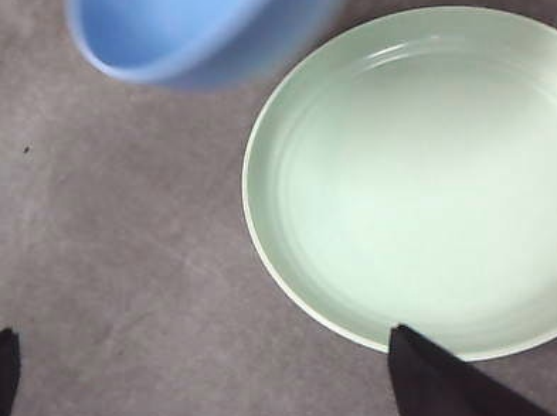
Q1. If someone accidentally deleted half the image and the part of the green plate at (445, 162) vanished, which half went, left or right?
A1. right

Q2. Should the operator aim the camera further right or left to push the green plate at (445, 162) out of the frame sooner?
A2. left

